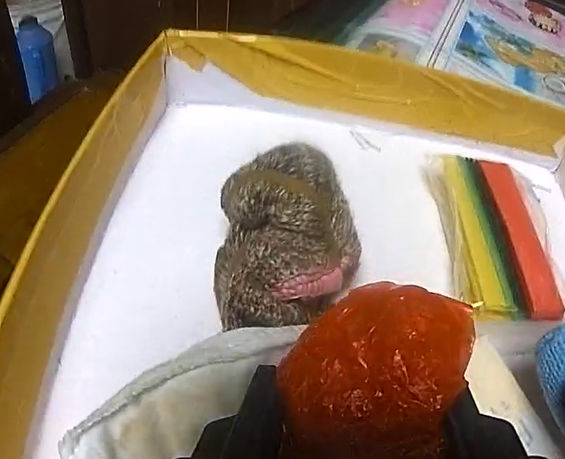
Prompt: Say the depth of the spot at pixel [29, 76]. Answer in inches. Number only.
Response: 51

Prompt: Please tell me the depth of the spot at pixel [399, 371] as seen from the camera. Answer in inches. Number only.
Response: 4

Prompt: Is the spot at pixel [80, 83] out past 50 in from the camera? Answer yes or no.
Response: no

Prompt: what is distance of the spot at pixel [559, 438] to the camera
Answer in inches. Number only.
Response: 5

